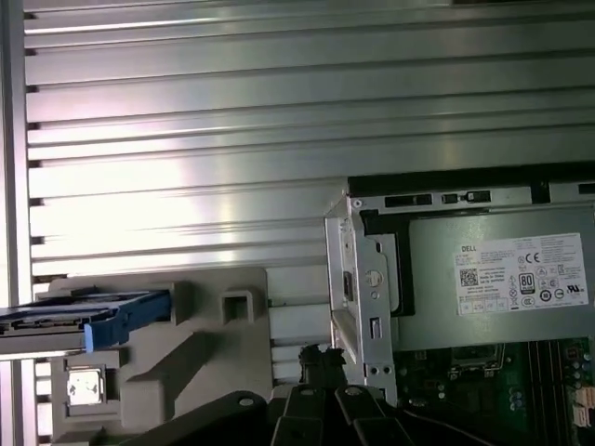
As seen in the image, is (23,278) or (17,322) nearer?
(17,322)

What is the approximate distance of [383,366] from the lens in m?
0.20

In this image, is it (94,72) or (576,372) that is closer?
(576,372)

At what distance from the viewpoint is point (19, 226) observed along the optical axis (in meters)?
0.37

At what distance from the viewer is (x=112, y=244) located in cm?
37.2

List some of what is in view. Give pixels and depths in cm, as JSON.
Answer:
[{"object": "disk", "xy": [112, 318], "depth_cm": 22.5}]

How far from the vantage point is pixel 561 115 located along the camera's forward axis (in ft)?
1.25

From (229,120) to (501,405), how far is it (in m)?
0.39

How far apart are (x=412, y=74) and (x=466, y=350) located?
11.10 inches

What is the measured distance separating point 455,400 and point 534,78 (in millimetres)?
339

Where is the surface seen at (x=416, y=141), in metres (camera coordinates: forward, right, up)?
(0.379, 0.122, 0.089)

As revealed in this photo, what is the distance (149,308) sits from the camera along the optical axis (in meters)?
0.28

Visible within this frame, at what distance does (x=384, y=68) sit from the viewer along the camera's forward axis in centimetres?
38.3

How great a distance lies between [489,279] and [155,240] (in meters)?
0.30

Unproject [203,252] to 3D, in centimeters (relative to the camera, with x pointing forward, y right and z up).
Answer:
(37.1, -9.5, -2.5)

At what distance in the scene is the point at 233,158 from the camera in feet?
1.24

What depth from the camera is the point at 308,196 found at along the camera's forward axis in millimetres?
375

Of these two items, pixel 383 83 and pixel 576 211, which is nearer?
pixel 576 211
